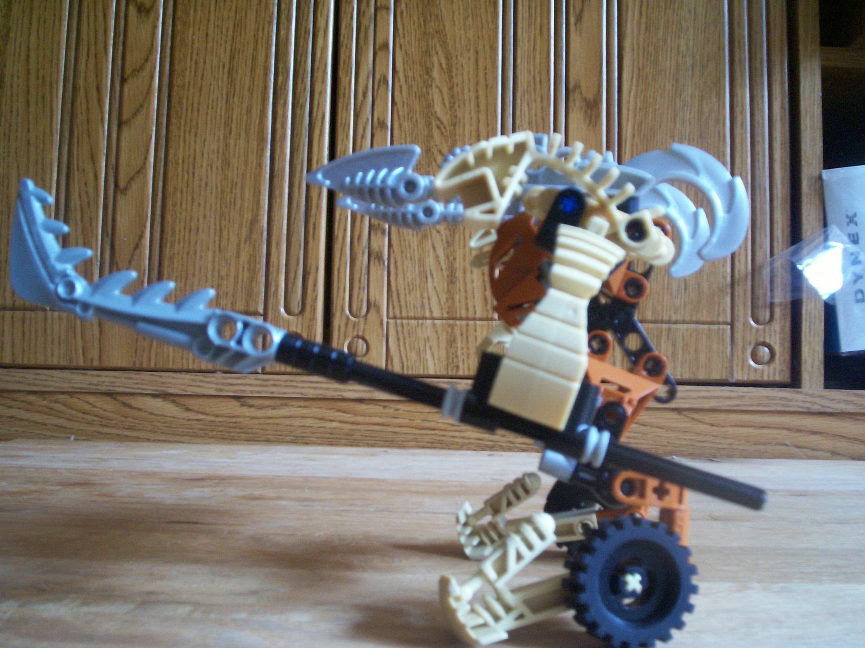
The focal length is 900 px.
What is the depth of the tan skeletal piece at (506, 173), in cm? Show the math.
Opposite edges: (433, 186), (656, 210)
Real span ≈ 6.0 cm
Span in the image = √((656 - 433)² + (210 - 186)²) = 224 px
Depth = focal length · real span / span in the image = 900 · 6.0 / 224 = 24.1 cm
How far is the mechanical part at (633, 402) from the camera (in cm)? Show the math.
Opposite edges: (589, 332), (684, 545)
Real span ≈ 6.3 cm
Span in the image = √((684 - 589)² + (545 - 332)²) = 233 px
Depth = focal length · real span / span in the image = 900 · 6.3 / 233 = 24.3 cm
